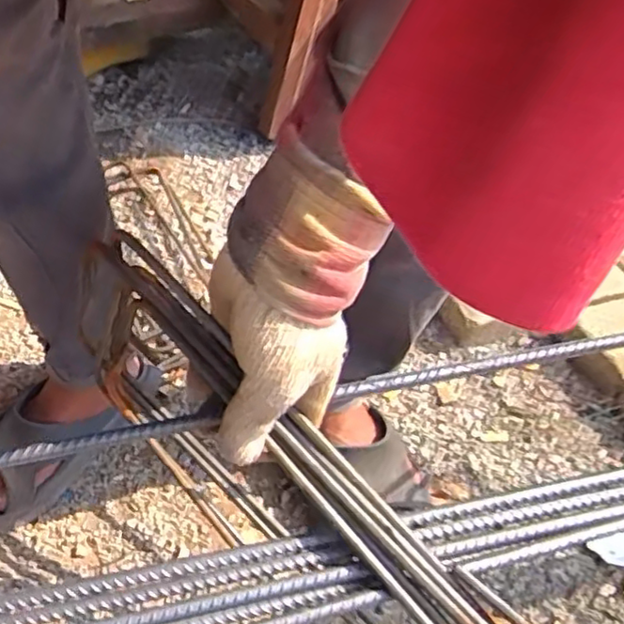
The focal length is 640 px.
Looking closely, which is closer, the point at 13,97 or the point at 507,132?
the point at 507,132

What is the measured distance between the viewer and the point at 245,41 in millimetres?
1246

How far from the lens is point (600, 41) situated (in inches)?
5.65

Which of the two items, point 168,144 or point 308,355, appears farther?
point 168,144

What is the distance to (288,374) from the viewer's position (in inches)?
13.02

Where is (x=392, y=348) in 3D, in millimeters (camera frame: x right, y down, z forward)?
(58, 33, 531)

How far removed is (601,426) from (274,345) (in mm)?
483

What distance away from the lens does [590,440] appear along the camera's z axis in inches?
26.92

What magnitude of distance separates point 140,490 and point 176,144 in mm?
600

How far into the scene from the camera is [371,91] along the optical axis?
0.19 m

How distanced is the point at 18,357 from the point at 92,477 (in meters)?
0.20

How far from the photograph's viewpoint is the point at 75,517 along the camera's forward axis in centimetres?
55.5

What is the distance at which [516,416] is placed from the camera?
71.0 cm

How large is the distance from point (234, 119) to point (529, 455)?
2.200 ft

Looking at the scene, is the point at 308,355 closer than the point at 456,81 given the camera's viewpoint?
No

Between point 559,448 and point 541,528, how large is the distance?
0.30 metres

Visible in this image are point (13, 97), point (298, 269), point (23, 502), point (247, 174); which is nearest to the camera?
point (298, 269)

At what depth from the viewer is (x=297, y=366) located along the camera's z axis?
1.087 feet

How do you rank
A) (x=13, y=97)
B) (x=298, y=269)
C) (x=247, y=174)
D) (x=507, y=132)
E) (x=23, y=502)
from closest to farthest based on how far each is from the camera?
(x=507, y=132)
(x=298, y=269)
(x=13, y=97)
(x=23, y=502)
(x=247, y=174)

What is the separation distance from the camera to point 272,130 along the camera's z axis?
1.00 m

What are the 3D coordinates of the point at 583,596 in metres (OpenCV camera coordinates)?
(0.224, 0.244, 0.565)

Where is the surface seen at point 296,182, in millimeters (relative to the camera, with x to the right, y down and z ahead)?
(-10, -55, 313)

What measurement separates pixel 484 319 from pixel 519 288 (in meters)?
0.59
